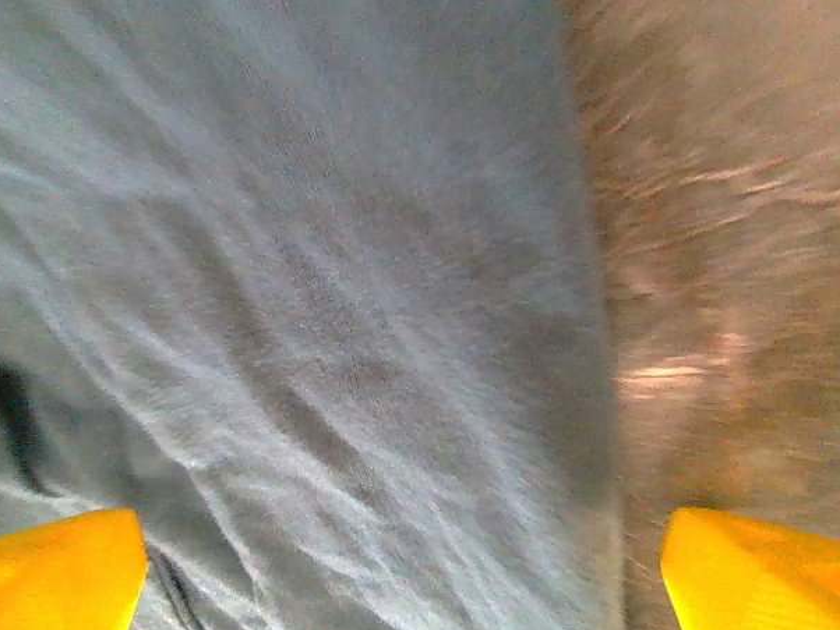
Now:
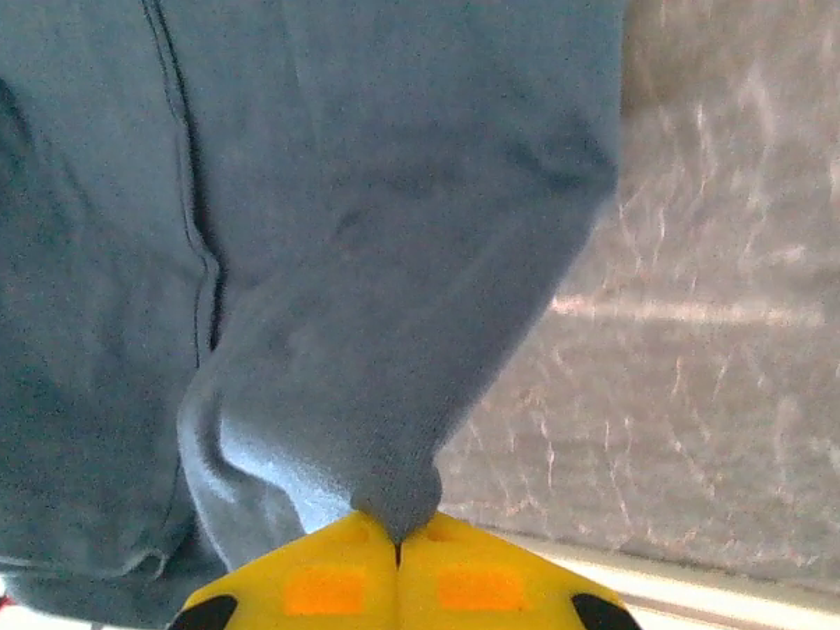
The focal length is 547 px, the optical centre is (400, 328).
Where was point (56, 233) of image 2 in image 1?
out of view
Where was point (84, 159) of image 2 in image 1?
out of view
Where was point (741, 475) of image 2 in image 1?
out of view
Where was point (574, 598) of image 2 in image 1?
on the gripper
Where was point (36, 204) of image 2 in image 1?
out of view
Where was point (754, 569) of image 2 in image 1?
out of view
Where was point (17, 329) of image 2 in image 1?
out of view
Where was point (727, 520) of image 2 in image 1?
out of view
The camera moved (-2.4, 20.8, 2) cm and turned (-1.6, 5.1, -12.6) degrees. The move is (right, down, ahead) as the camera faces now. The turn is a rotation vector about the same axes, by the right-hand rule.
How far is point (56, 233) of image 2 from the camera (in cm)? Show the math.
Match in image 1: out of view, so can't triangulate
Estimated depth ≈ 22.4 cm
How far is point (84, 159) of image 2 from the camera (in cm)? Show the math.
Match in image 1: out of view, so can't triangulate
Estimated depth ≈ 21.3 cm
